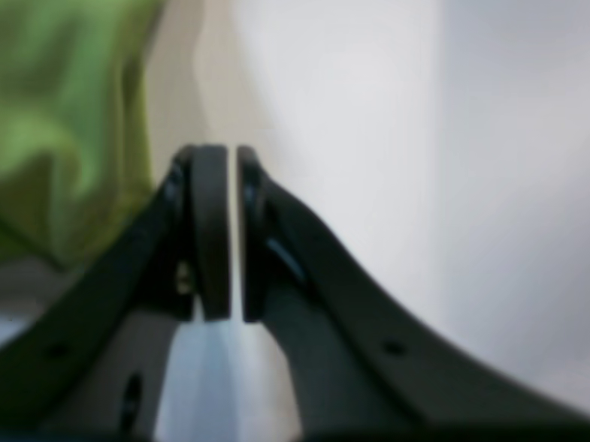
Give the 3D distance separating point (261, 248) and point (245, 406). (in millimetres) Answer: 65 millimetres.
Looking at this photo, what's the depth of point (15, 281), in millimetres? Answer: 119 millimetres.
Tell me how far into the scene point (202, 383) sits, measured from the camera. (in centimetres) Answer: 13 centimetres.
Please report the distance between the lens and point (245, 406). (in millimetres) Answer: 129 millimetres.
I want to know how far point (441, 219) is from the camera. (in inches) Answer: 6 inches.
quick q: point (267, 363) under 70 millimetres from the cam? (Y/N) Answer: N.
